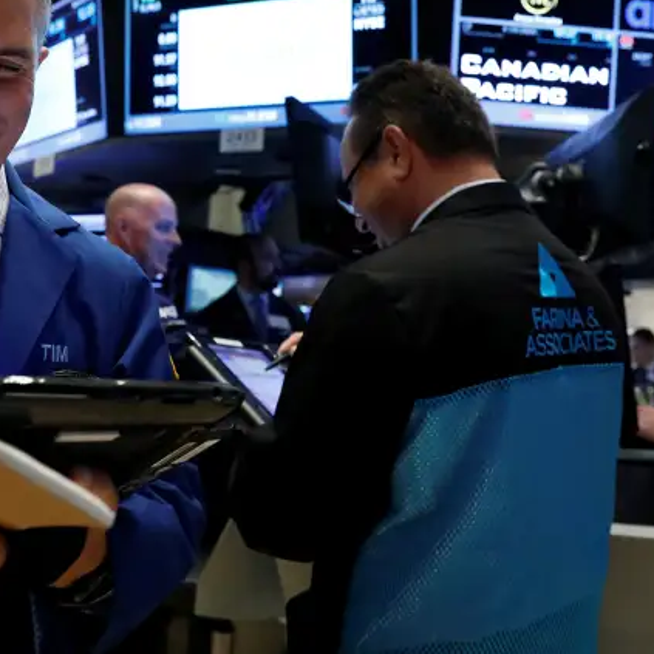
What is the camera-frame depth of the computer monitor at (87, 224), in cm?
514.5
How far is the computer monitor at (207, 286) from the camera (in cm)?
462.1
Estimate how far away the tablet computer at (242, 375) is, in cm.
252.9
